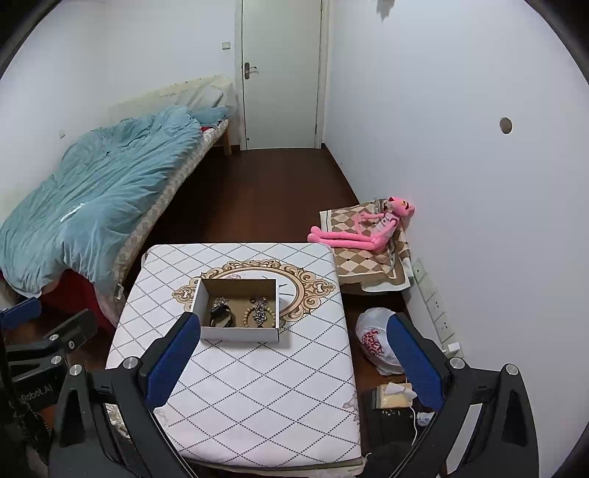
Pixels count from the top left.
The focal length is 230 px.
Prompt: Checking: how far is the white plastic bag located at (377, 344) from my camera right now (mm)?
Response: 706 mm.

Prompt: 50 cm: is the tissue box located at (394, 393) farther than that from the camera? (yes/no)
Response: Yes.

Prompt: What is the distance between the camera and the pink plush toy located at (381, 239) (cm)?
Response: 91.5 cm.

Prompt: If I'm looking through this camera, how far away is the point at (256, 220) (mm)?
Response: 1496 mm.

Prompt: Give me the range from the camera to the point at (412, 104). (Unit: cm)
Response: 70.7 cm.

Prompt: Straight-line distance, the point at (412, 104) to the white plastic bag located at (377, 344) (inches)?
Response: 37.7 in.

